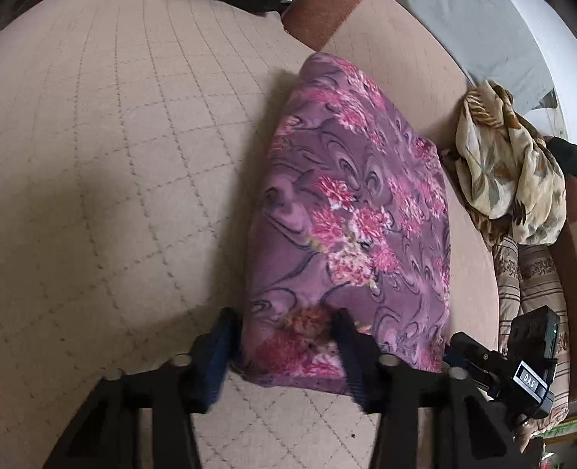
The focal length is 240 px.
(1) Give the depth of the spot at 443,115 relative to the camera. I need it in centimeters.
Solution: The depth is 41.6 cm.
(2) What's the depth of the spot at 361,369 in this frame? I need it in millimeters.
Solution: 69 mm, roughly.
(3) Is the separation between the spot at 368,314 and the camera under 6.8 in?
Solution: Yes
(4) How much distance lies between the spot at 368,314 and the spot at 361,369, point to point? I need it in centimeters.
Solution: approx 5.5 cm
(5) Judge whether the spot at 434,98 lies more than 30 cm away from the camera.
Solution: Yes
